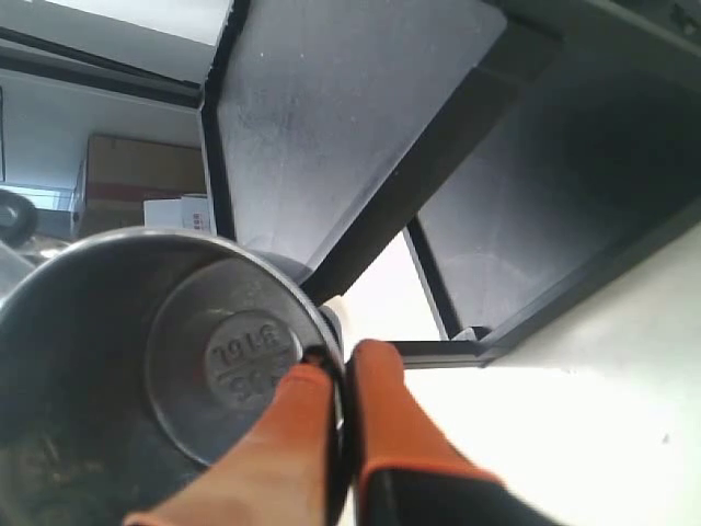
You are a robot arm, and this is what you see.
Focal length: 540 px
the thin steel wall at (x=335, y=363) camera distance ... 103 millimetres
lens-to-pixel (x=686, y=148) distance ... 261 millimetres
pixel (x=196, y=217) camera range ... 2433 millimetres
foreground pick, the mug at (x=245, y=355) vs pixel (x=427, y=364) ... The mug at (x=245, y=355)
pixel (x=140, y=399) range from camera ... 155 millimetres
